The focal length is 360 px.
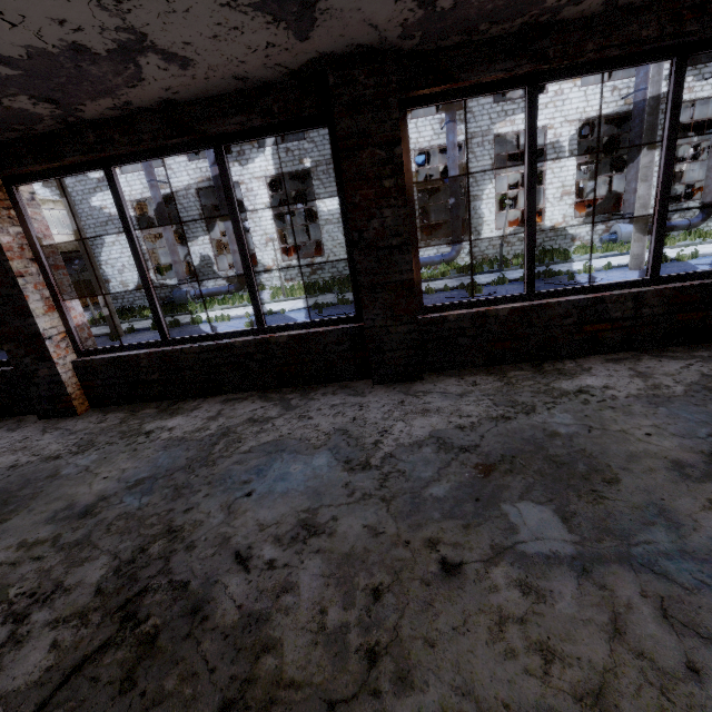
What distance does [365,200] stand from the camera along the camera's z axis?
11.7 ft

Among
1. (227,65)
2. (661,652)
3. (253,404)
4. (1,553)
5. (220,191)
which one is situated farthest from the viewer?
(220,191)

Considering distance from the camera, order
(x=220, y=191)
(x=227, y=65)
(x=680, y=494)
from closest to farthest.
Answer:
(x=680, y=494) < (x=227, y=65) < (x=220, y=191)

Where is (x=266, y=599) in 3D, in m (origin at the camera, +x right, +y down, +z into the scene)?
(-0.47, 1.28, 1.87)

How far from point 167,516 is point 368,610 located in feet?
5.47

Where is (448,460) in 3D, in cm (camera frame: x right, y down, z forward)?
(71, 80, 273)

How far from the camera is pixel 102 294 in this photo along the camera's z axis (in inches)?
619

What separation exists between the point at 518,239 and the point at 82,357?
2293 cm

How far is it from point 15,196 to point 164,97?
2.31 metres

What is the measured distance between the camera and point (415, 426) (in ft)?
10.6

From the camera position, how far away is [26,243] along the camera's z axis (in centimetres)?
427

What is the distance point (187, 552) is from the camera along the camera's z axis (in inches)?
88.5

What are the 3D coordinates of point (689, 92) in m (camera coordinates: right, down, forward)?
(17.55, -13.86, 18.75)

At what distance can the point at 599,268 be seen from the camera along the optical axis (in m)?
14.6

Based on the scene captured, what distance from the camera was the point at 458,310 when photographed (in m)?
4.15

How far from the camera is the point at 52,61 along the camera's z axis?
8.44ft

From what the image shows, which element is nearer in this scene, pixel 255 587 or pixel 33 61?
pixel 255 587

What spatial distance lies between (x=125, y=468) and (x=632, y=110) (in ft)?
86.2

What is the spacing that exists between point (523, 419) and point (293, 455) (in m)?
2.02

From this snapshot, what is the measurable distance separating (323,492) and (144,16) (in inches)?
132

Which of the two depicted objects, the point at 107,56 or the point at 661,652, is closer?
the point at 661,652

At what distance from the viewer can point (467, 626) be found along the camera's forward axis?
1.60 m
